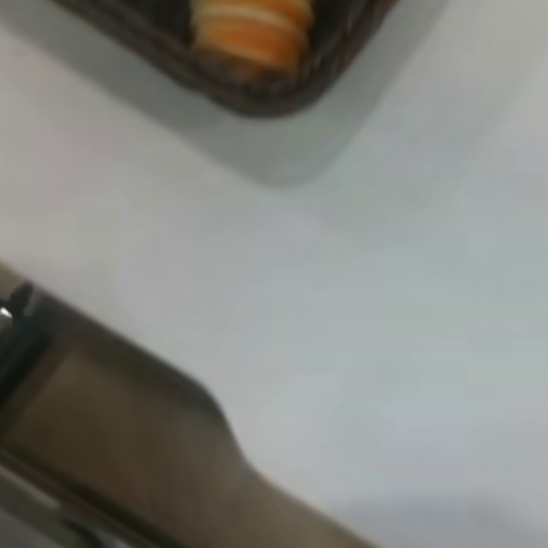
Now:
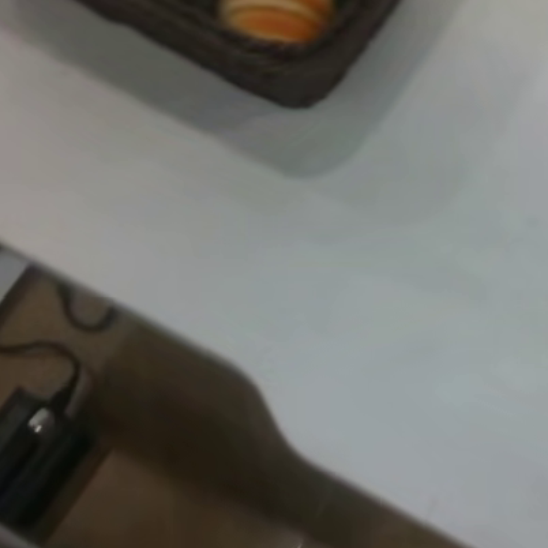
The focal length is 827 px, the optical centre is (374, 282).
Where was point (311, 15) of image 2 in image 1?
[289, 27]
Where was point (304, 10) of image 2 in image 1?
[282, 21]
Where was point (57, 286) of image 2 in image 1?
hidden
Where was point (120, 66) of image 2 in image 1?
[83, 48]
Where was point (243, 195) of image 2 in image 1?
[209, 205]
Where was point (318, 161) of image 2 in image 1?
[288, 172]
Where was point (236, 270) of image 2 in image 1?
[198, 286]
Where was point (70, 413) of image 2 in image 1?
[29, 312]
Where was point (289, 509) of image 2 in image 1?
hidden
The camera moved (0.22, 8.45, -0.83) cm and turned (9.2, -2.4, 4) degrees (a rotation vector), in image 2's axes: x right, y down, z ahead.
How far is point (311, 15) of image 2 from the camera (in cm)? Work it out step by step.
In image 1: (289, 27)
Lens distortion: small
Corrected for the turn = (289, 27) rotated by (-9.2, 2.4, -4) degrees = (314, 172)
Shift in y = 172 - 15 = 157 px
Pixels from centre = 172 - 282 = -110 px
Depth = (focal length * move down - pixels from centre * move ahead) / shift = (827 * 8.45 - (-110) * (-0.83)) / 157 = (6988.15 - 91.3) / 157 = 6896.85 / 157 = 43.9 cm
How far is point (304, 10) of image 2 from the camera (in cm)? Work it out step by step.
In image 1: (282, 21)
Lens distortion: small
Corrected for the turn = (282, 21) rotated by (-9.2, 2.4, -4) degrees = (307, 167)
Shift in y = 167 - 10 = 157 px
Pixels from centre = 167 - 282 = -115 px
Depth = (focal length * move down - pixels from centre * move ahead) / shift = (827 * 8.45 - (-115) * (-0.83)) / 157 = (6988.15 - 95.45) / 157 = 6892.7 / 157 = 43.9 cm
